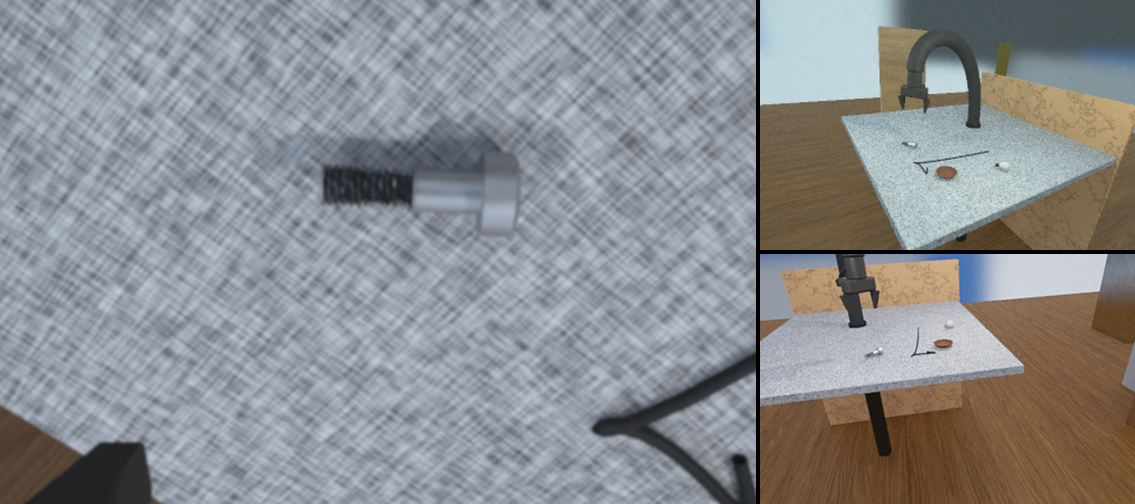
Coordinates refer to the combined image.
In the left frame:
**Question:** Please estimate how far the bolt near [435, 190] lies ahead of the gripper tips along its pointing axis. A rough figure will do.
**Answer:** 6 in

